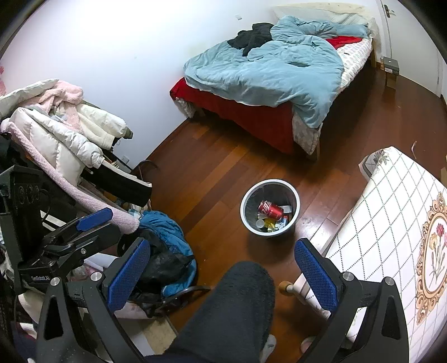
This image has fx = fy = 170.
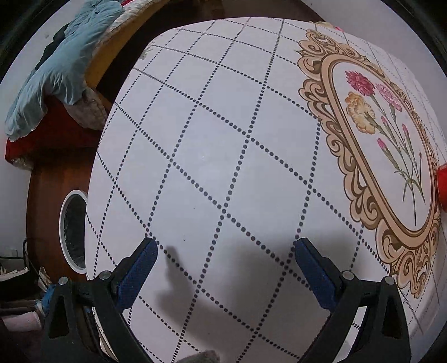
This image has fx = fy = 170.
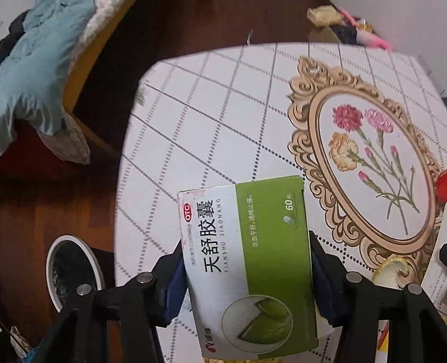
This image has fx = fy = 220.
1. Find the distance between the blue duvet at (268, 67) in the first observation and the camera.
roughly 71 cm
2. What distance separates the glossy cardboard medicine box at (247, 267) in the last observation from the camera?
roughly 9 cm
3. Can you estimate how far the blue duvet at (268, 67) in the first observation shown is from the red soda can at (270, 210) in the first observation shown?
roughly 73 cm
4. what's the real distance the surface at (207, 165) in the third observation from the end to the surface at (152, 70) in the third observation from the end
roughly 117 cm
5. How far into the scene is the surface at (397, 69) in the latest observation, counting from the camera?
roughly 27 cm
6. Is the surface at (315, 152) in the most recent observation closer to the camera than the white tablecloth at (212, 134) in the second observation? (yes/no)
no
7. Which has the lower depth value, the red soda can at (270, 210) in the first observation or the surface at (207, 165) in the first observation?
the red soda can at (270, 210) in the first observation
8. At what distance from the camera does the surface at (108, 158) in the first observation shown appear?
roughly 104 cm
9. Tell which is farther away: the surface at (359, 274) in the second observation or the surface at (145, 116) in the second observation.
the surface at (145, 116) in the second observation
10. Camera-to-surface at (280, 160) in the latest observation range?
roughly 25 cm
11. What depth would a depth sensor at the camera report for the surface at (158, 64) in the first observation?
roughly 133 cm
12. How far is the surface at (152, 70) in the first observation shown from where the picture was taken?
roughly 133 cm
